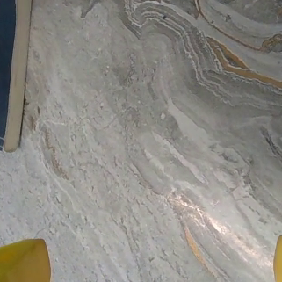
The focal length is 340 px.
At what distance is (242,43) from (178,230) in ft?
0.278

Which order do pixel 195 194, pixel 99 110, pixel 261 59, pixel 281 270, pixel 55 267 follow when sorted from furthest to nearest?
pixel 55 267 > pixel 99 110 > pixel 195 194 > pixel 261 59 > pixel 281 270

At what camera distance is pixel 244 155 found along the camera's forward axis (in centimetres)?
13.3

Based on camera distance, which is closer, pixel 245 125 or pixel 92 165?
pixel 245 125

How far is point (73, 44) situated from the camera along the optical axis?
18.6cm

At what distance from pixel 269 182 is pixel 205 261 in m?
0.046

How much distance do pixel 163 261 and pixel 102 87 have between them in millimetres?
90

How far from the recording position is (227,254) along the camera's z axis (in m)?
0.141

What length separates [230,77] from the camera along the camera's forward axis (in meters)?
0.134

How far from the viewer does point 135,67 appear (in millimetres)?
162

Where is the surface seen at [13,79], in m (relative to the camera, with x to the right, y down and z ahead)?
(-0.077, -0.037, 0.209)

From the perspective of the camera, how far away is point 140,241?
0.168 meters

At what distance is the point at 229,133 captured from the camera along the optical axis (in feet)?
0.446

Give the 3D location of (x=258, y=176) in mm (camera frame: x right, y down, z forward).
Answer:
(45, 13, 130)

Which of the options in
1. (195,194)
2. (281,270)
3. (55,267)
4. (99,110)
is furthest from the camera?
(55,267)

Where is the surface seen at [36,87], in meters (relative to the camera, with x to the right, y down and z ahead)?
(-0.063, -0.032, 0.208)

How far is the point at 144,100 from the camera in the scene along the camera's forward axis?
160 millimetres

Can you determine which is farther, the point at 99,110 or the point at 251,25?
the point at 99,110

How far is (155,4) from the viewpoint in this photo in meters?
0.152

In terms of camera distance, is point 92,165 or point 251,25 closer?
point 251,25

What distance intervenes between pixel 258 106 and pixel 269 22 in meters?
0.032

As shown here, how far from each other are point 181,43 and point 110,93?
0.151 feet

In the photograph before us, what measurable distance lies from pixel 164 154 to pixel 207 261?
0.049 m
